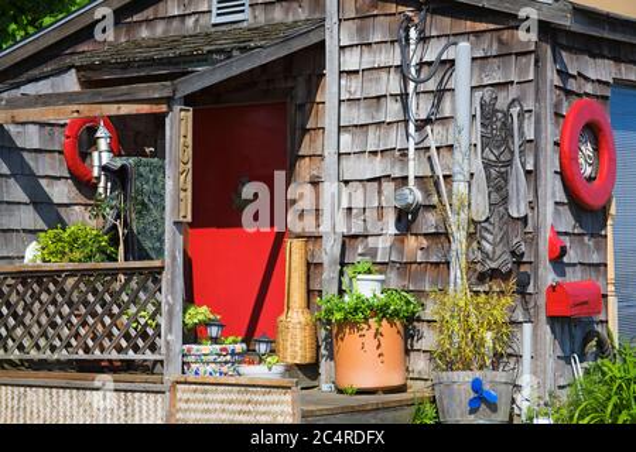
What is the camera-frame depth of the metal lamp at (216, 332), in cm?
1055.5
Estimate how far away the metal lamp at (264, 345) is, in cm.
1080.5
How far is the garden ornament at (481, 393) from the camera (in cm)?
935.2
